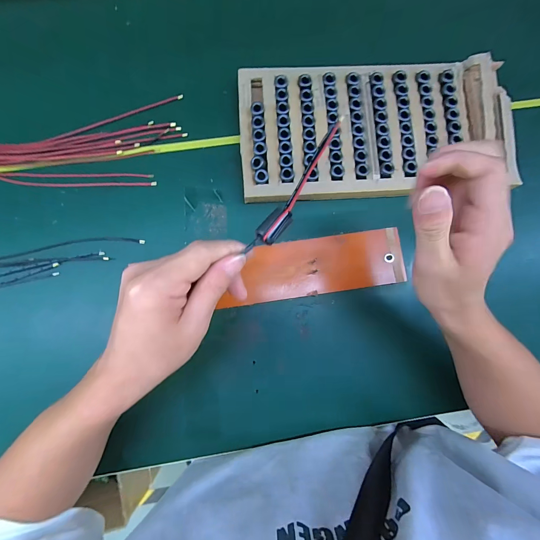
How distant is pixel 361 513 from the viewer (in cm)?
21.0

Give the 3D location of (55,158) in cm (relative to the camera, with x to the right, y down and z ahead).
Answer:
(-27.7, -14.4, 37.9)

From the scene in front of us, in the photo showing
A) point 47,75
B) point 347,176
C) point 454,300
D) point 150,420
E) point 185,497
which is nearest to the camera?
point 454,300

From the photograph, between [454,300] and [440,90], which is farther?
[440,90]

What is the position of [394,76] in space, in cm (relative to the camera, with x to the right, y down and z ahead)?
(16.3, -25.5, 38.7)

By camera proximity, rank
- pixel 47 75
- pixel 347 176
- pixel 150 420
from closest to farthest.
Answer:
1. pixel 150 420
2. pixel 347 176
3. pixel 47 75

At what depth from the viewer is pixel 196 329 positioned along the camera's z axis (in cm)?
21.8

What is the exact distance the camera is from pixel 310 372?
1.221ft

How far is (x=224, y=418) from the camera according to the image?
35.2cm

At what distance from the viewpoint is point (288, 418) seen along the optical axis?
36.3cm

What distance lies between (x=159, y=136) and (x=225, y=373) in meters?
0.321

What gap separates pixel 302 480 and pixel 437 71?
20.10 inches

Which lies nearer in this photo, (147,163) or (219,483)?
(219,483)

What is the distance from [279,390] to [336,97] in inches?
15.07

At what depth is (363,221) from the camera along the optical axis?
39.5 cm

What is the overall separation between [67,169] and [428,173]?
1.368 ft

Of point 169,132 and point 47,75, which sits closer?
point 169,132

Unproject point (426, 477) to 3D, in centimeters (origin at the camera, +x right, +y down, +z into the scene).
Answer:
(12.9, 17.1, 24.2)

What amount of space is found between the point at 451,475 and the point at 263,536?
0.163 m

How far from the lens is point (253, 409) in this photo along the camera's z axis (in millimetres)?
361

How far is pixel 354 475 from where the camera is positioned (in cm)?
25.7

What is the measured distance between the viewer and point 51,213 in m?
0.381

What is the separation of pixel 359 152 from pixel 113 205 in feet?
1.068
